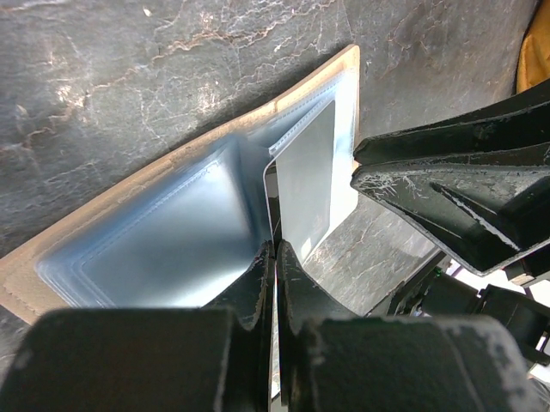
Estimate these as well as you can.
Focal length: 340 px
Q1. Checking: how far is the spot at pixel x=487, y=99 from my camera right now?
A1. 13.9 inches

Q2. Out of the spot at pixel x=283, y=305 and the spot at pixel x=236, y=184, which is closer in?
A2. the spot at pixel x=283, y=305

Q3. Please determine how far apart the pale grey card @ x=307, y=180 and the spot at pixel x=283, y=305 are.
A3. 3.1 inches

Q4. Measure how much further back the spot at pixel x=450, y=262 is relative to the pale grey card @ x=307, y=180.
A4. 14.4 inches

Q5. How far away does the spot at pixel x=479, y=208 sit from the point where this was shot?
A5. 6.0 inches

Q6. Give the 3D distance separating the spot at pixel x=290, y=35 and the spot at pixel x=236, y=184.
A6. 2.3 inches

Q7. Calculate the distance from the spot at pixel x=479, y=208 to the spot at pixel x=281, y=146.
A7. 3.8 inches

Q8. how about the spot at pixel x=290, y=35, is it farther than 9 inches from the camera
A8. no

